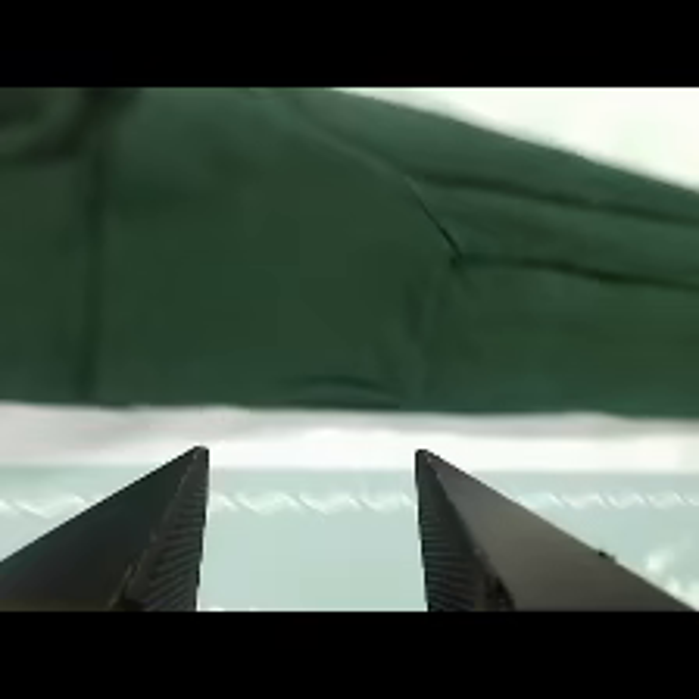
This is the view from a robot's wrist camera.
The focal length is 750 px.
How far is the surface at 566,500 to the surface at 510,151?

Approximately 21.3 cm.

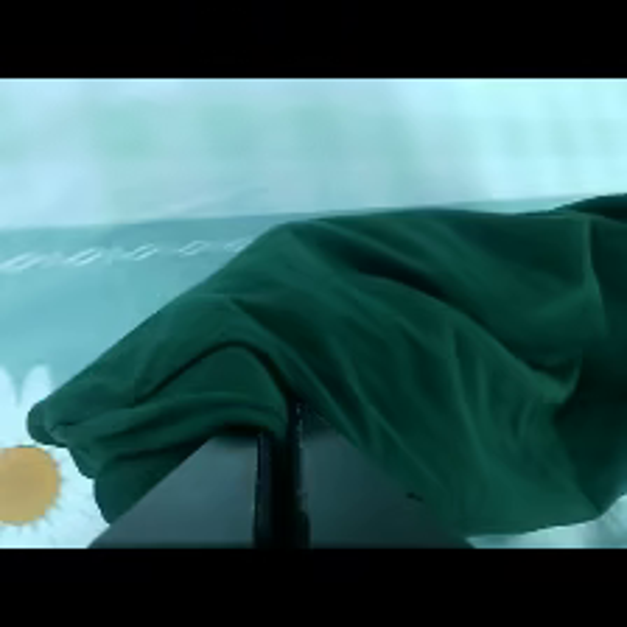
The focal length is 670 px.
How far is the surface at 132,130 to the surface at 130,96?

Approximately 2.4 cm.

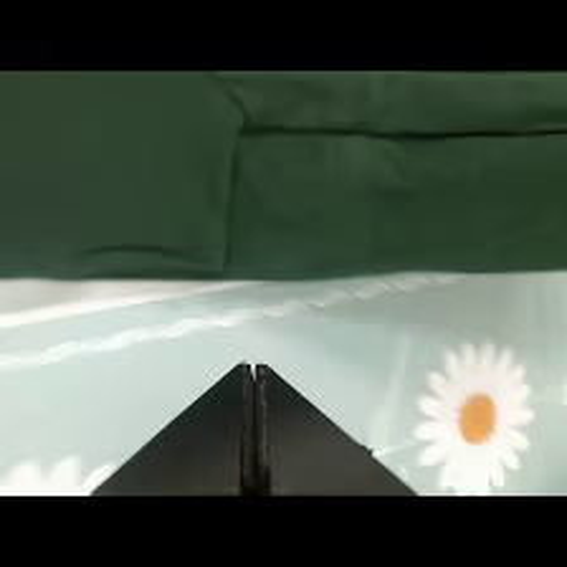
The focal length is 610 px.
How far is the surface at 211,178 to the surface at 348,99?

Approximately 10.9 cm.

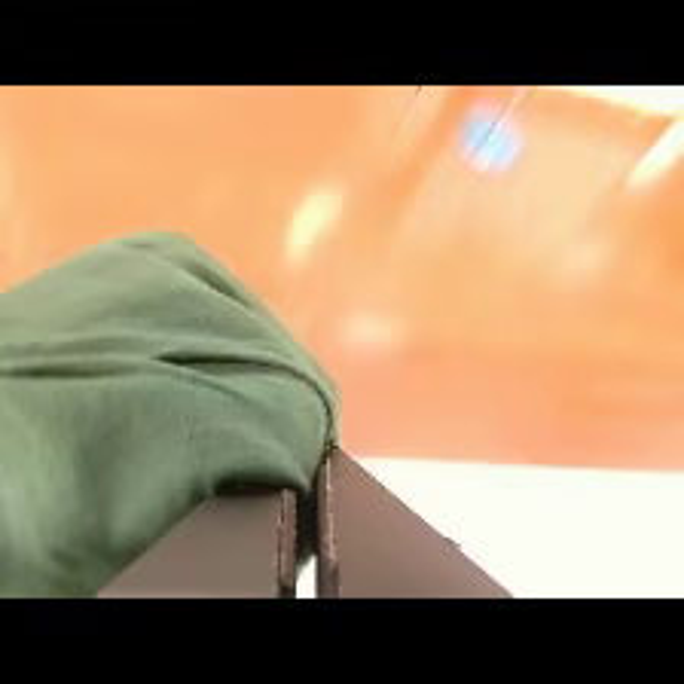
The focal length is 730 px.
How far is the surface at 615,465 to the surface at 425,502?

Approximately 26.5 cm.

